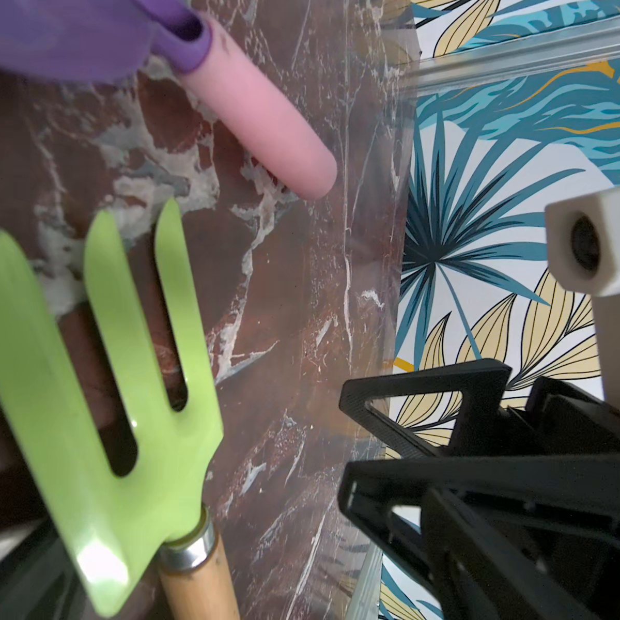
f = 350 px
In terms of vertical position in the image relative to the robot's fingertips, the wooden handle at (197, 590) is further down.
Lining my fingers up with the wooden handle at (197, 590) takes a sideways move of 2.1 cm to the left.
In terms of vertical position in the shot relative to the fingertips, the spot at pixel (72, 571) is further down.
